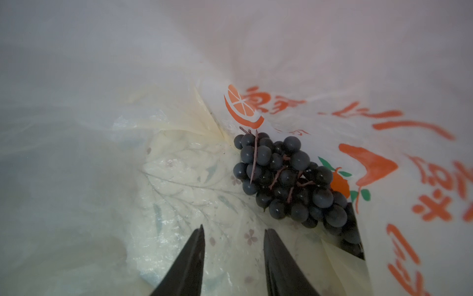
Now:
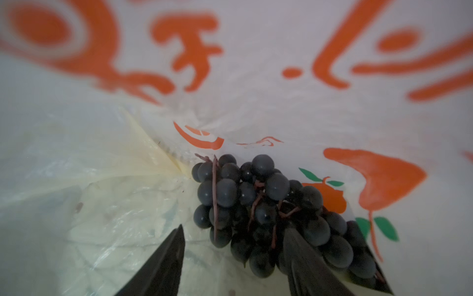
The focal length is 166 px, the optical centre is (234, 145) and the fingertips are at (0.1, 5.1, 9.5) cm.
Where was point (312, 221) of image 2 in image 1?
[321, 190]
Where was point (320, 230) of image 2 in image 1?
[326, 197]
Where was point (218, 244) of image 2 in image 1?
[248, 192]
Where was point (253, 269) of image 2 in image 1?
[271, 212]
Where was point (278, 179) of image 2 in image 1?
[302, 155]
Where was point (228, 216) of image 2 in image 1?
[260, 173]
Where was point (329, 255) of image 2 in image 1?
[328, 217]
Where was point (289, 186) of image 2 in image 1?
[309, 163]
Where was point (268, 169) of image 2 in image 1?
[295, 147]
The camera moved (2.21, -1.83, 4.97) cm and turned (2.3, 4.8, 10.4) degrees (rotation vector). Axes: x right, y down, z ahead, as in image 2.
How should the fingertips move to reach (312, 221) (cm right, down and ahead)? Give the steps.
In image 1: (321, 190)
Lens distortion: small
With the camera's turn undone = (321, 190) rotated by (-2.3, -4.8, -10.4) degrees = (312, 180)
Shift in y = 180 - 221 = -41 px
Pixels from centre = 180 - 145 = 35 px
Depth = (focal length × move down - pixels from centre × move ahead) / shift = (166 × (-1.83) - 35 × 4.97) / (-41) = (-303.78 - 173.95) / (-41) = -477.73 / (-41) = 11.7 cm
Right of the camera ≈ 5.5 cm
Down from the camera ≈ 5.1 cm
Offset = (right, down, depth) - fingertips = (5.5, 5.1, 11.7) - (0.1, 5.1, 9.5) = (5.4, 0.0, 2.2) cm
Between the fingers? no
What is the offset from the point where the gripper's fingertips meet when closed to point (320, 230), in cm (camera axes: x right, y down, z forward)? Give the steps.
In image 1: (326, 197)
Lens distortion: small
With the camera's turn undone = (326, 197) rotated by (-2.3, -4.8, -10.4) degrees = (318, 186)
Shift in y = 186 - 230 = -44 px
Pixels from centre = 186 - 145 = 41 px
Depth = (focal length × move down - pixels from centre × move ahead) / shift = (166 × (-1.83) - 41 × 4.97) / (-44) = (-303.78 - 203.77) / (-44) = -507.55 / (-44) = 11.5 cm
Right of the camera ≈ 6.0 cm
Down from the camera ≈ 5.5 cm
Offset = (right, down, depth) - fingertips = (6.0, 5.5, 11.5) - (0.1, 5.1, 9.5) = (5.9, 0.4, 2.0) cm
Between the fingers? no
